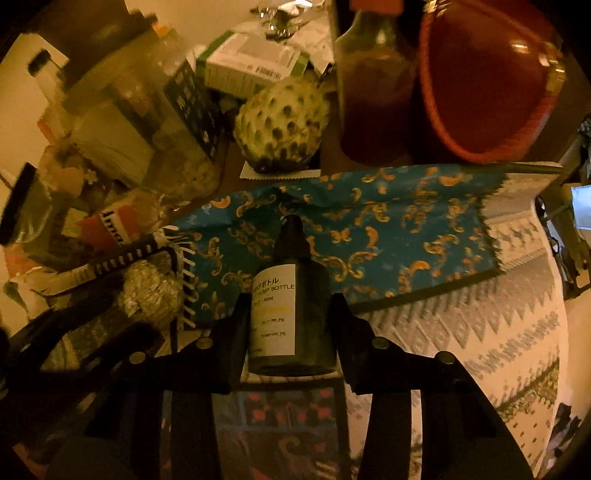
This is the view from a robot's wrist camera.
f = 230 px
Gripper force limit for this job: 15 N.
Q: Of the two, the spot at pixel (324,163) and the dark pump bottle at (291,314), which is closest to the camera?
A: The dark pump bottle at (291,314).
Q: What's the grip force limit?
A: The grip force limit is 15 N.
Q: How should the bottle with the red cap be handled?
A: Keep it upright and grip it gently.
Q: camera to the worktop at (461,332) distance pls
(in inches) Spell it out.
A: Four inches.
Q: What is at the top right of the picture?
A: It is a shiny red, rounded container that looks like a bowl or basket.
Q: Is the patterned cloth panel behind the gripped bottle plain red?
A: No, that panel is teal-blue with orange and yellow floral swirls.
